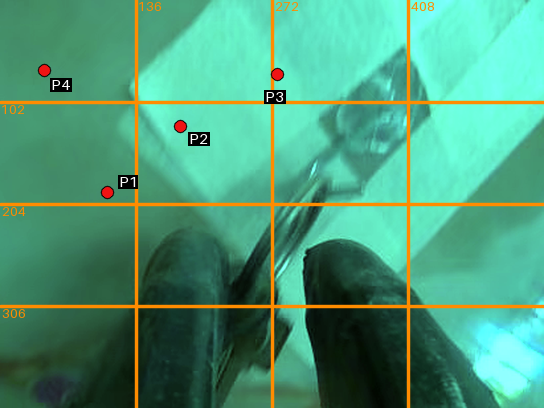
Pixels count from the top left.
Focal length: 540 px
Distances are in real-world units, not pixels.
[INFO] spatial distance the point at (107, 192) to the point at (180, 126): 2 cm
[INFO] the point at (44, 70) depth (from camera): 10 cm
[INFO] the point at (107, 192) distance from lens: 11 cm
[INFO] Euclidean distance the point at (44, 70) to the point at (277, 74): 5 cm
